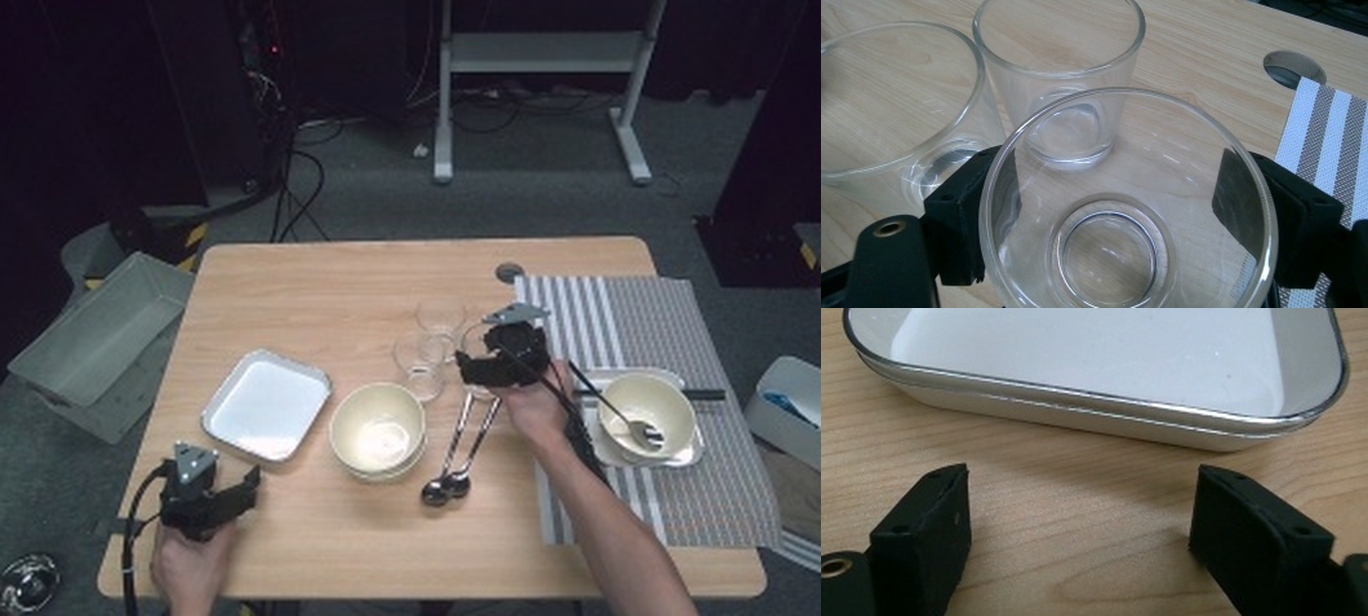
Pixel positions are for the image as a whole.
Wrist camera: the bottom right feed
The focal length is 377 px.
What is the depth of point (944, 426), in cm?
13.4
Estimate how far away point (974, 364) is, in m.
0.142
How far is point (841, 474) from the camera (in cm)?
12.4
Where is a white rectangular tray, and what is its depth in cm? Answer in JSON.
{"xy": [1095, 339], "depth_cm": 14.8}
